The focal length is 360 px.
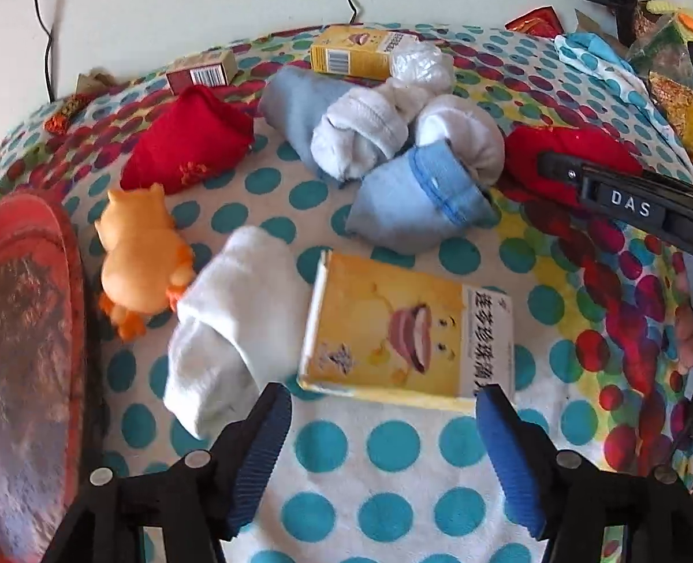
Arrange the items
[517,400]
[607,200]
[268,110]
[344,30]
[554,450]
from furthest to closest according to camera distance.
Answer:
1. [344,30]
2. [268,110]
3. [517,400]
4. [607,200]
5. [554,450]

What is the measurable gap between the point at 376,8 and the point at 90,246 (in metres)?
0.377

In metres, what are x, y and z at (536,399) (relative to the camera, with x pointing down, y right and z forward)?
(0.060, 0.095, 0.152)

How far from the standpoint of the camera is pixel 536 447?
7.2 cm

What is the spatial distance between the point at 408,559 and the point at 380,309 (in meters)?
0.116

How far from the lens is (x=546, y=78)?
0.951ft

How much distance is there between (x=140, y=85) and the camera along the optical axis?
30.2 cm

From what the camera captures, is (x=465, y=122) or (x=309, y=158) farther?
(x=309, y=158)

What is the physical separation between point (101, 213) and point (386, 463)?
25.5cm

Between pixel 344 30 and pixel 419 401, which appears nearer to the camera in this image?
pixel 419 401

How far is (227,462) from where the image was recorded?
2.91 inches

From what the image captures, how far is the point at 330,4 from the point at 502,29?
0.221 meters

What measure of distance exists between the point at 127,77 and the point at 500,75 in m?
0.422

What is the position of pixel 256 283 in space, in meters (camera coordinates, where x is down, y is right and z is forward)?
(0.001, -0.036, 0.138)

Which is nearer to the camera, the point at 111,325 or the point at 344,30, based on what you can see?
the point at 111,325

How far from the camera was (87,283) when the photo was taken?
189mm

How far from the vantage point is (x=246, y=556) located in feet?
0.405

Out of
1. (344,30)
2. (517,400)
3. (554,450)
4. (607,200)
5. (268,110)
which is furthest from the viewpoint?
(344,30)

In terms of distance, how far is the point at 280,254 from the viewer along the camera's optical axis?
5.91 inches

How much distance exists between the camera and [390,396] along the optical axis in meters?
0.128

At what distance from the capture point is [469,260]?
0.625 ft

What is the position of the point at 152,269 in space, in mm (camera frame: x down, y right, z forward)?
(-6, -93, 151)

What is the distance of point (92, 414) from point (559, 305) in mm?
273
